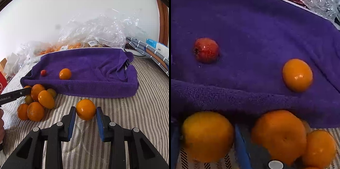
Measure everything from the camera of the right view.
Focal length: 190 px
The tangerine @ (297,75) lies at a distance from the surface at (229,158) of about 106 millimeters.
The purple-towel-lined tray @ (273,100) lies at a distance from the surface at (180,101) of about 65 millimeters.
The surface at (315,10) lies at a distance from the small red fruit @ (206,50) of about 293 millimeters.
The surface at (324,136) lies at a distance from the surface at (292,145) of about 35 millimeters.
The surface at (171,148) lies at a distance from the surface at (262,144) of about 62 millimeters.
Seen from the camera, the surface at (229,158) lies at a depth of 135 millimeters.
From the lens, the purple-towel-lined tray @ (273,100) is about 141 millimeters away.
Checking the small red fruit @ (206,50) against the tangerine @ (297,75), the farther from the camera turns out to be the tangerine.
